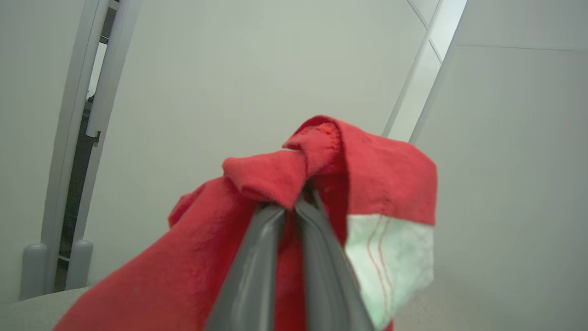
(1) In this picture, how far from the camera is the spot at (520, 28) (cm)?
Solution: 67.4
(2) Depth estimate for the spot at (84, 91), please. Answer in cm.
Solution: 40.6
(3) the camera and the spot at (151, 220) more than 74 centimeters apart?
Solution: no
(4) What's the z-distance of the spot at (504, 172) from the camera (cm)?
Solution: 66.3
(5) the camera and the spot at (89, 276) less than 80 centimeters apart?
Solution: yes
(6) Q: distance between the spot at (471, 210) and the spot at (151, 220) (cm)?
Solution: 94.7
